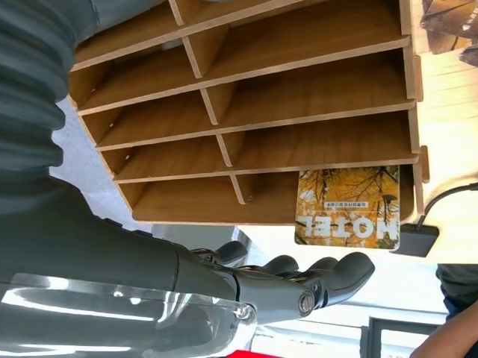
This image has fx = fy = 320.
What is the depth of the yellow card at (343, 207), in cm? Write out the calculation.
Real span ≈ 5.3 cm
Endpoints: (296, 207), (400, 207)
Span in the image = 400 - 296 = 104 px
Distance from the camera = focal length · real span / span in the image = 320 · 5.3 / 104 = 16.3 cm
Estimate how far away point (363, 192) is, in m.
0.165
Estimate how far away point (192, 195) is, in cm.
22.3
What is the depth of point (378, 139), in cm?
15.6
